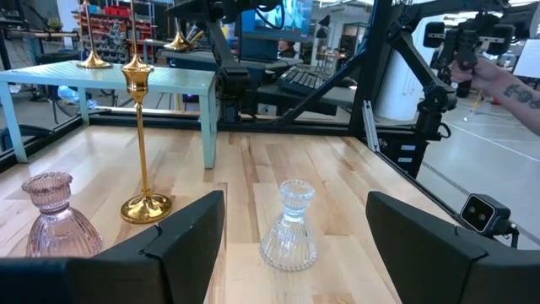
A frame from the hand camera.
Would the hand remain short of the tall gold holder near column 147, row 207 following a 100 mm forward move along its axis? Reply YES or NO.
YES.

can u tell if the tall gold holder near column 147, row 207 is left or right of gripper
Should be left.

